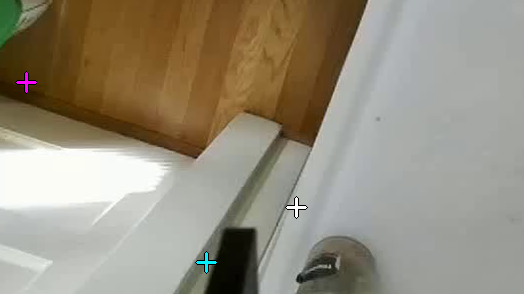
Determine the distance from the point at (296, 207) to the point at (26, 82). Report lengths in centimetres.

132 cm.

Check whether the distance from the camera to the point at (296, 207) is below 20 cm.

No.

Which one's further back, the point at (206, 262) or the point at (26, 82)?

The point at (26, 82).

